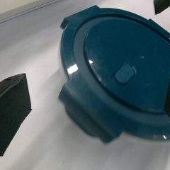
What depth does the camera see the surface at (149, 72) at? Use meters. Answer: It's 0.138 meters away.
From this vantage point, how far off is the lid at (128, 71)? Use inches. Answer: The lid at (128, 71) sits about 5.1 inches away.
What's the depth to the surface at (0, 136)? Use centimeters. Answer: The camera is 7.0 centimeters from the surface at (0, 136).
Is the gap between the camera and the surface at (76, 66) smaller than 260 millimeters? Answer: Yes.
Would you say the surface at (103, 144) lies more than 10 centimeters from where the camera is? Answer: Yes.
